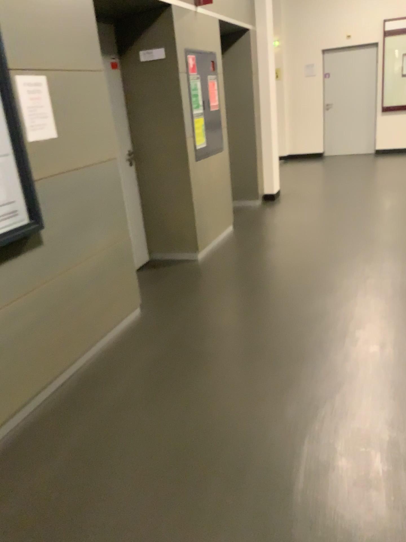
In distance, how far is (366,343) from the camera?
8.48ft

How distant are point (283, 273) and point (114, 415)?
1.94 m

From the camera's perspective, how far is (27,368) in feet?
7.31

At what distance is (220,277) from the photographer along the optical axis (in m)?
3.74

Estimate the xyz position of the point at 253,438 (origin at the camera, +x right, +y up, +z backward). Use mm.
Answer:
(222, -744, -1957)

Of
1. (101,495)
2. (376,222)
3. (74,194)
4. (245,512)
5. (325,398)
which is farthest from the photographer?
(376,222)

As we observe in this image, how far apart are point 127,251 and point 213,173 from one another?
1767 millimetres

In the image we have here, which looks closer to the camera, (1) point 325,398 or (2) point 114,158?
(1) point 325,398

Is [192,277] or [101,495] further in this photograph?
[192,277]

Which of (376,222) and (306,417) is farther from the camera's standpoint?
(376,222)

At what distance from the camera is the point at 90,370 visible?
260cm

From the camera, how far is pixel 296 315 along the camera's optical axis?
2.97 m

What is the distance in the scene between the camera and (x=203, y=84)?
4.22 metres

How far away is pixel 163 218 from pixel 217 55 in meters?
1.71

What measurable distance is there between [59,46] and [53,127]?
1.39 ft

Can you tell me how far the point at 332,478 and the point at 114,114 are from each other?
2.67m

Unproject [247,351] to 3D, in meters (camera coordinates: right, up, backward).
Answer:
(0.26, -0.50, -2.63)

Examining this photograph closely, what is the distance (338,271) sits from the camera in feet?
11.8

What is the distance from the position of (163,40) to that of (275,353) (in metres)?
2.59

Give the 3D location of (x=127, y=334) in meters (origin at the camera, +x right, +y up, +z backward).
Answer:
(-0.49, -0.45, -2.97)

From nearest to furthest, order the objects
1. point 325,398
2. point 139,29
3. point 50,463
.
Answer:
point 50,463 < point 325,398 < point 139,29

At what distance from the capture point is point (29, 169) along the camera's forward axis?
2197mm

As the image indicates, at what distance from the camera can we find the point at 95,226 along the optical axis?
2.73 m
